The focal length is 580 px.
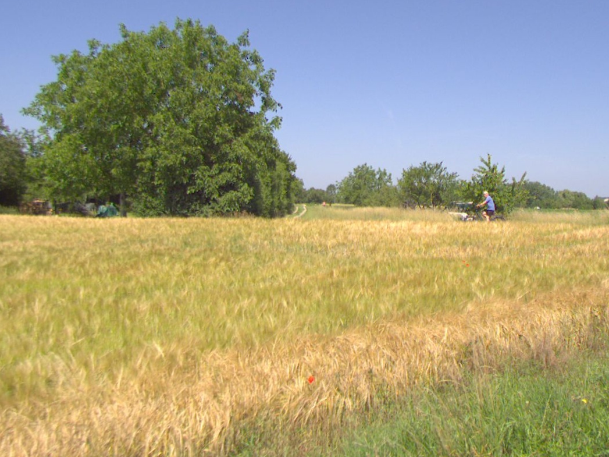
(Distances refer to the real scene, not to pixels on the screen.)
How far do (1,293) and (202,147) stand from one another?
19451mm

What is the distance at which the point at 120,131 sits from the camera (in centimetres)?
2982

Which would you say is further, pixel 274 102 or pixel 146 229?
pixel 274 102

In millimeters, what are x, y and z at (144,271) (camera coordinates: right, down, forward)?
(-3418, 883, 12748)

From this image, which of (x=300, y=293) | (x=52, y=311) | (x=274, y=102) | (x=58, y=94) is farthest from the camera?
(x=58, y=94)

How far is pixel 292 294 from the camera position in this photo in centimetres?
957

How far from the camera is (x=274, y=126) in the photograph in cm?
2981

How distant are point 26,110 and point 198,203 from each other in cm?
1234

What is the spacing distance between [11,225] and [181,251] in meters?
11.7

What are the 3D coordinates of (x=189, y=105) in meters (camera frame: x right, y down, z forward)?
(-6.26, -6.51, 32.10)

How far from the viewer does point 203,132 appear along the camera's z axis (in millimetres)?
28741

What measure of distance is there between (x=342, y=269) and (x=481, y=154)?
28.3 metres

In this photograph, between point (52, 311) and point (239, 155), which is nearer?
point (52, 311)

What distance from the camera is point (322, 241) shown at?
17.2 meters

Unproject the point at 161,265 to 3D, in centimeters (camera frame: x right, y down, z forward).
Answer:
(-318, 80, 1329)

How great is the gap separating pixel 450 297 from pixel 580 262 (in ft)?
17.9

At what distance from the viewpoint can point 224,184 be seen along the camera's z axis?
29.1m

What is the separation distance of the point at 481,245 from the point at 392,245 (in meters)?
2.51

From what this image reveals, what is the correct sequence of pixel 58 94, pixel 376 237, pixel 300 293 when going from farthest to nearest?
1. pixel 58 94
2. pixel 376 237
3. pixel 300 293

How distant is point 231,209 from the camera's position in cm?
2873

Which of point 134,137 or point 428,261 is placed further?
point 134,137

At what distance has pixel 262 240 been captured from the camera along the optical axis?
60.3 feet

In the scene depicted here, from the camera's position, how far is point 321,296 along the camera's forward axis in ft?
30.1
